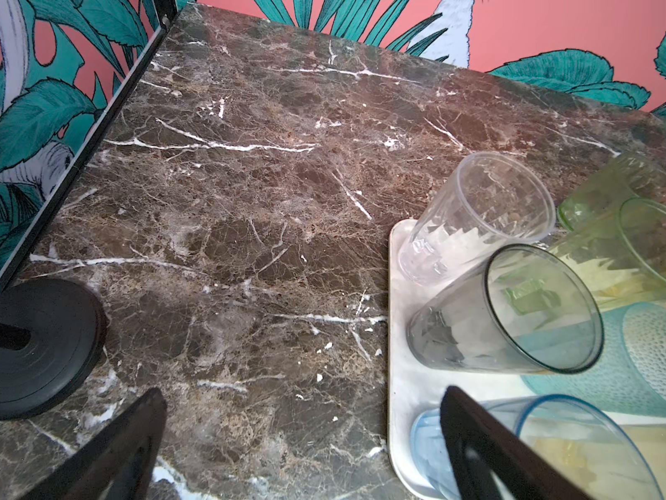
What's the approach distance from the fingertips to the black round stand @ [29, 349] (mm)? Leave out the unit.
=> 117
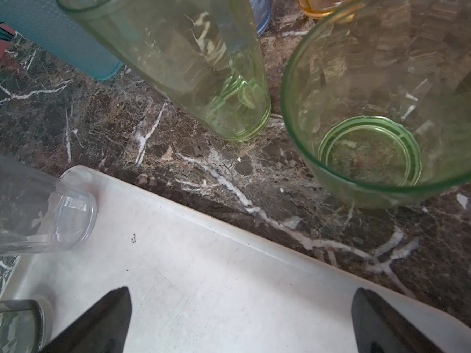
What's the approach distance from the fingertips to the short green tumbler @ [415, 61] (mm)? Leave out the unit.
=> 66
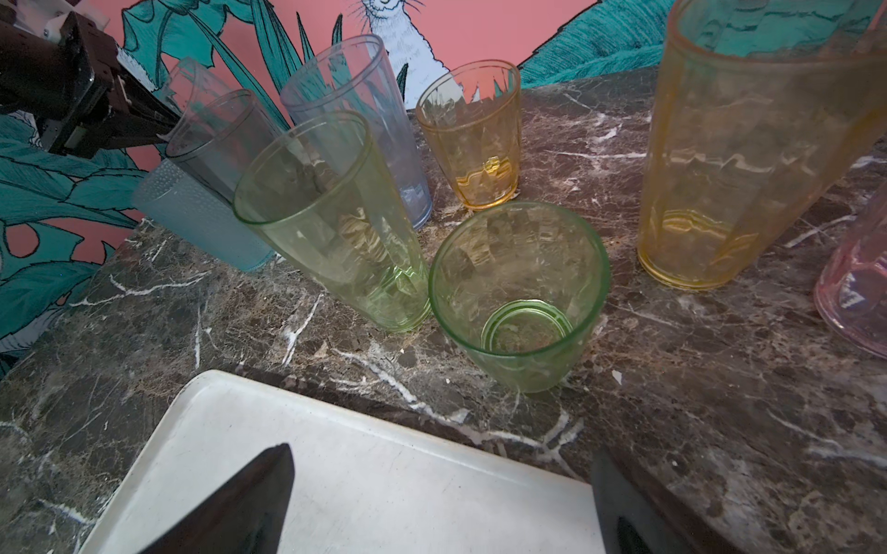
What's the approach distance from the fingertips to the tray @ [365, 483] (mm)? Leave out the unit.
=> 67
